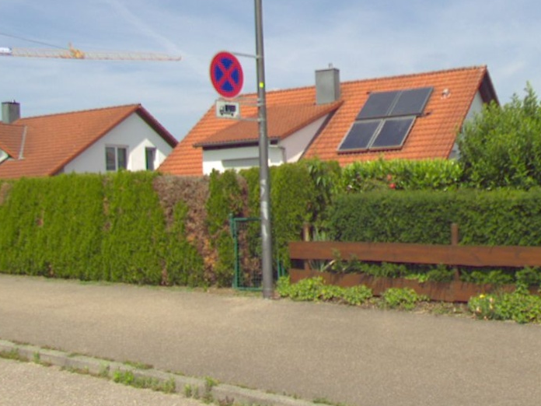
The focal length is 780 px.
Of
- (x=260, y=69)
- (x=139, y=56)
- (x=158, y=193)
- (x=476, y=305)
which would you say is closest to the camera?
(x=476, y=305)

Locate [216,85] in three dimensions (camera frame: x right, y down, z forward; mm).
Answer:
(-662, -1423, 9695)

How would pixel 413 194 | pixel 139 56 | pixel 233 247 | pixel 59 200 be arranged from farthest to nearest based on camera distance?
pixel 139 56
pixel 59 200
pixel 233 247
pixel 413 194

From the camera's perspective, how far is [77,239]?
1346 cm

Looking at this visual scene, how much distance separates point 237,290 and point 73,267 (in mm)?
3832

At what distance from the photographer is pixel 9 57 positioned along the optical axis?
6993cm

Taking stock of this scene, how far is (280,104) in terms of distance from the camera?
31933mm

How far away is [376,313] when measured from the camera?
865 cm

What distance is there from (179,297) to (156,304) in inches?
25.3

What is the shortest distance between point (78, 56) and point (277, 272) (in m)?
65.1

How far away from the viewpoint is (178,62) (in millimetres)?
77993

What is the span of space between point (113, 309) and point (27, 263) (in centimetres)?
505

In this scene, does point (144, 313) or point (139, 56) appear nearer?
point (144, 313)

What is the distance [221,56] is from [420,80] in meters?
20.7

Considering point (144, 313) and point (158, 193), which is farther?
point (158, 193)

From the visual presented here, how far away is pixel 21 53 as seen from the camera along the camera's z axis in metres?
70.6

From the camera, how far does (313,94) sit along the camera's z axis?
31.6 m

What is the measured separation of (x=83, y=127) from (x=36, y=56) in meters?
36.8

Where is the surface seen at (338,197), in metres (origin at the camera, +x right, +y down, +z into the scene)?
(0.95, -0.08, 10.66)

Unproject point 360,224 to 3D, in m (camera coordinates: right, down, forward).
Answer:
(1.12, 0.26, 9.62)

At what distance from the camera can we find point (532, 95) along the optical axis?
10.6m

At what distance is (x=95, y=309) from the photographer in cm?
1017

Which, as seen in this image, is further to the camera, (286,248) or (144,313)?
(286,248)
